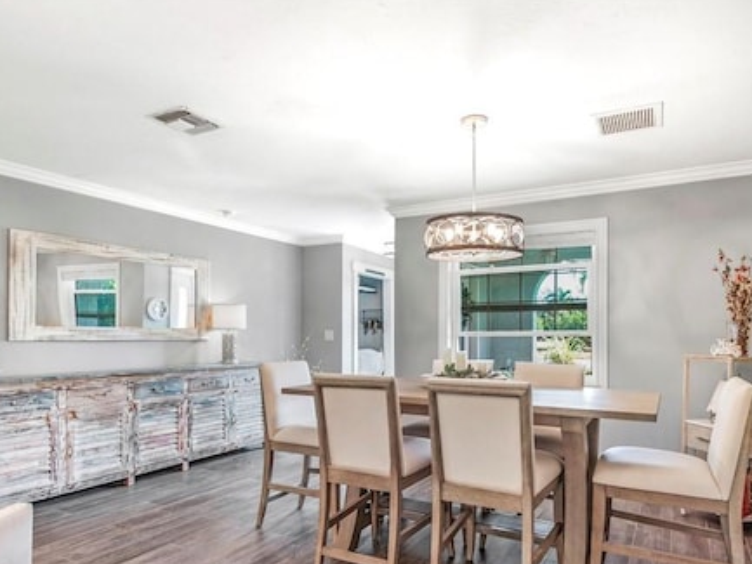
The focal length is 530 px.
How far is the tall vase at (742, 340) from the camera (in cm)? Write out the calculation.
Endpoints: (741, 318), (741, 357)
True size ~ 25.7 cm
Size in pixels = 357 - 318 = 39 px
Depth = focal length * true size / size in pixels = 530 * 25.7 / 39 = 349.3 cm
